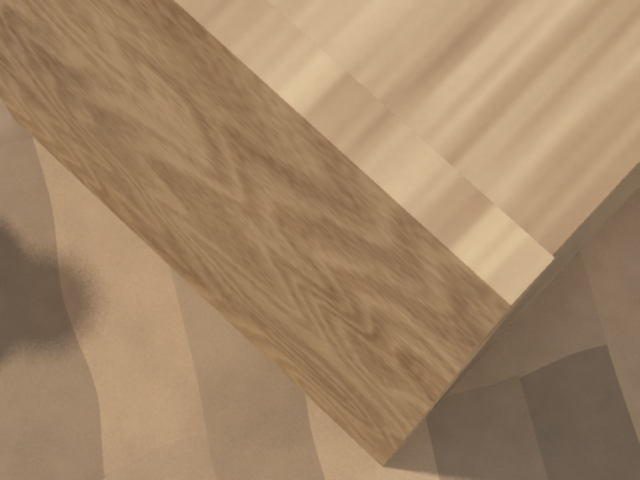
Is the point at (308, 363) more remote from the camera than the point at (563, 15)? yes
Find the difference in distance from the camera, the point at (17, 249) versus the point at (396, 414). roughly 0.146m
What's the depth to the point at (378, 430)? roughly 0.415m
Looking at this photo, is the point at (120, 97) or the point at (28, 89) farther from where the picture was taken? the point at (28, 89)
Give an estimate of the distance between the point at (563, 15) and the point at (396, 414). roughly 0.177m
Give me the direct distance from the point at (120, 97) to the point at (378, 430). roughly 0.156m
